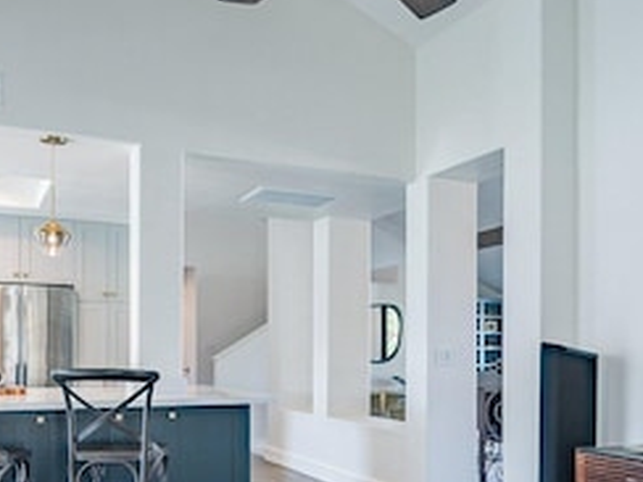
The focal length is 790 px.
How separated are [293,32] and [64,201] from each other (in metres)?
3.07

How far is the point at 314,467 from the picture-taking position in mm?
6873

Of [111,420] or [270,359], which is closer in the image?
[111,420]

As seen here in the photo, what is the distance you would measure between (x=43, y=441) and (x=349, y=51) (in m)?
3.22

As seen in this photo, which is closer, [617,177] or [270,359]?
[617,177]

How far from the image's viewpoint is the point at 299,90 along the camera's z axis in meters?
5.49

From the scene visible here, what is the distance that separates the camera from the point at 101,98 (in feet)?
16.4

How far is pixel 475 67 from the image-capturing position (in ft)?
16.9

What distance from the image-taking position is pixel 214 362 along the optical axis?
9.16 metres

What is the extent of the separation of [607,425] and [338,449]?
2.87 meters

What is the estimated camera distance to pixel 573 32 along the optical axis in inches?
182

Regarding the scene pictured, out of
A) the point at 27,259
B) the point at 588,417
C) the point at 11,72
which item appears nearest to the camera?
the point at 588,417

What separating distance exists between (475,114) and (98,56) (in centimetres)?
231

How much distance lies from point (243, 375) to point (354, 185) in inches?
149

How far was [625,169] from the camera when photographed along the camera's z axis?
4200mm

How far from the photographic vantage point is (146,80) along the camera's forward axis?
5.12 m

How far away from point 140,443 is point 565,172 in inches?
109

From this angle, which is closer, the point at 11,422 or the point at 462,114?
the point at 11,422

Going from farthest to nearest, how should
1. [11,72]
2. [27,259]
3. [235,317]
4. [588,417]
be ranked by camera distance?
[235,317]
[27,259]
[11,72]
[588,417]

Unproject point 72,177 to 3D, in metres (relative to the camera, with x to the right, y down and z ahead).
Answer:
(-1.92, -0.45, 6.51)

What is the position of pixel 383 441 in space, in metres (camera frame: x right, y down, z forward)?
(0.48, 1.53, 5.79)

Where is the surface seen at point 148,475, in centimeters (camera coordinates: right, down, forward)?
(-96, 134, 441)

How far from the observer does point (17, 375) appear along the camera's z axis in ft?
24.5
